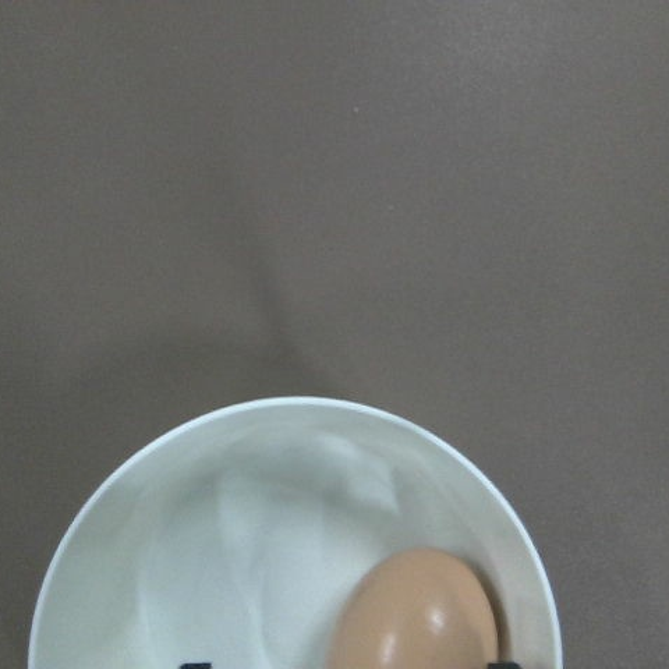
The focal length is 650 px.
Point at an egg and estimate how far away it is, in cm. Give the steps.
Pixel: (418, 613)
Opposite edges: (344, 608), (491, 608)
Size in the image = 491 - 344 = 147 px
Real size ~ 3.8 cm
Distance = focal length * real size / size in the image = 650 * 3.8 / 147 = 16.8 cm
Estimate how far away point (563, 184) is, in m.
0.199
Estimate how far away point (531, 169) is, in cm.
19.9
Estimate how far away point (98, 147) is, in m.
0.194
